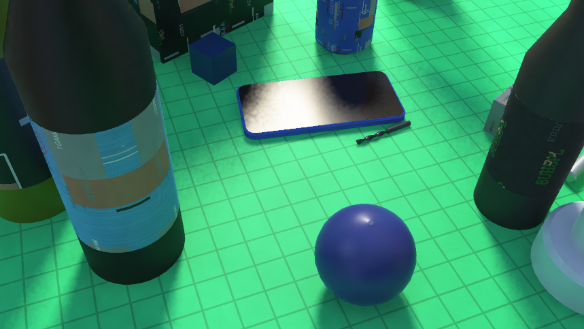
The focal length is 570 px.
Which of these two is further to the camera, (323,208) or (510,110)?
(323,208)

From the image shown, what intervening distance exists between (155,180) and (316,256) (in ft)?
0.392

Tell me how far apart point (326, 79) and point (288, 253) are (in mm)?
212

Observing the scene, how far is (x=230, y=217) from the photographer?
0.464 metres

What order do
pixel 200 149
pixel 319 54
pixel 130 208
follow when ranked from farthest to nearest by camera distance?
pixel 319 54 → pixel 200 149 → pixel 130 208

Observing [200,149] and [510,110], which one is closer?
[510,110]

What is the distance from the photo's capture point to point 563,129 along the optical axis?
0.383 meters

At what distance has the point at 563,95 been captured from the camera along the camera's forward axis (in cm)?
36.6

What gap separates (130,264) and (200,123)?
18.0cm

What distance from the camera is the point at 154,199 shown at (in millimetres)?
373

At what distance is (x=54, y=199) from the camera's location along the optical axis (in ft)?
1.481

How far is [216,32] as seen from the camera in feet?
2.084

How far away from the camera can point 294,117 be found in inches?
21.20

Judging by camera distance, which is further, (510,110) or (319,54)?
(319,54)

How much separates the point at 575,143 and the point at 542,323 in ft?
0.421

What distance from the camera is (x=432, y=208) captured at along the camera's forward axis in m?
0.476

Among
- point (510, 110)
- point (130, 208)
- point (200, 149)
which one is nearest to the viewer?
point (130, 208)

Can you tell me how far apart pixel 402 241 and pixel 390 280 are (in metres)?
0.026

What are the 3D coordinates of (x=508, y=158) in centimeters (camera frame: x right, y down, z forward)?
(15.9, -0.5, 42.2)

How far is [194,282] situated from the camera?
421 mm

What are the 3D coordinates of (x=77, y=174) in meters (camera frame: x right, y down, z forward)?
(-0.126, 0.006, 0.334)

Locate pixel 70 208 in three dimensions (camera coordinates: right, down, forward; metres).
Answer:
(-0.143, 0.028, 0.368)

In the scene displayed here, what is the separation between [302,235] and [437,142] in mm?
168
